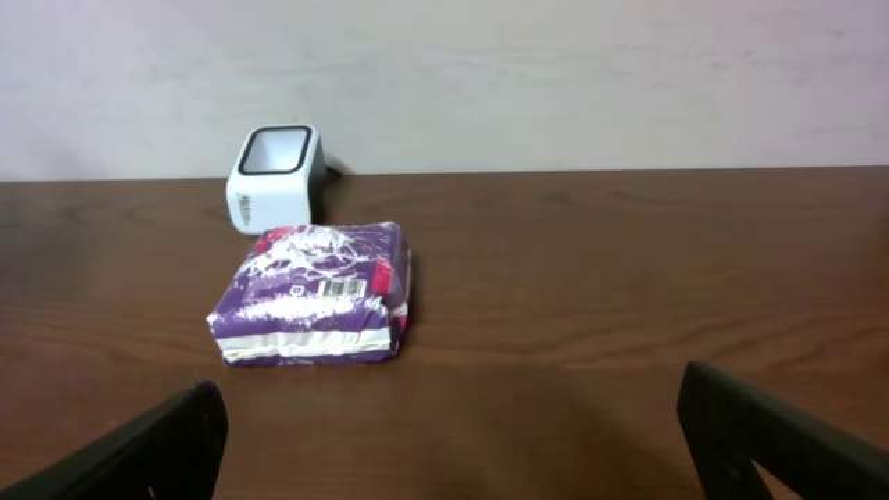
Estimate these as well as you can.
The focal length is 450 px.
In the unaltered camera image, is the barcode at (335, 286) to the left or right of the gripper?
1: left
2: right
1

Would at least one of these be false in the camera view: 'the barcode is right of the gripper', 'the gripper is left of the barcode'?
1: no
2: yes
2

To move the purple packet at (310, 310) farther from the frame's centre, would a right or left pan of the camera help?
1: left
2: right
2

